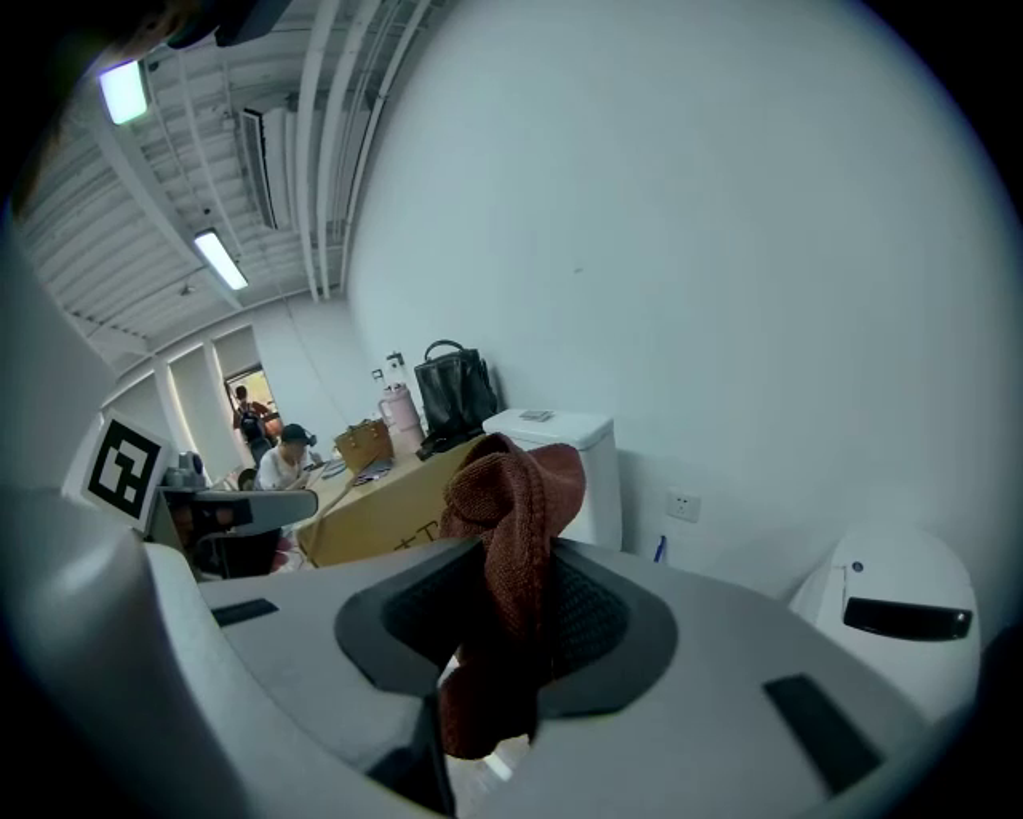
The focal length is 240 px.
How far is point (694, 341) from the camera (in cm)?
39.4
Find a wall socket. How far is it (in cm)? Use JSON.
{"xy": [683, 507], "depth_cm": 52.0}
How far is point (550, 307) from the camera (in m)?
0.621
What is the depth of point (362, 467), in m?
0.790
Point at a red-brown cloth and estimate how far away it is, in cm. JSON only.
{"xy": [513, 499], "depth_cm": 10.2}
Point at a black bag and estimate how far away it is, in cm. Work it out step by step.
Pixel: (456, 391)
Endpoints: (422, 395), (487, 379)
Size in pixels = √((487 − 422)² + (395 − 379)²) = 67 px
True size ≈ 23.7 cm
Depth = focal length × true size ÷ size in pixels = 240 × 23.7 ÷ 67 = 84.9 cm
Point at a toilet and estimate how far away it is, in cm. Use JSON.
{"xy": [531, 427], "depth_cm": 54.7}
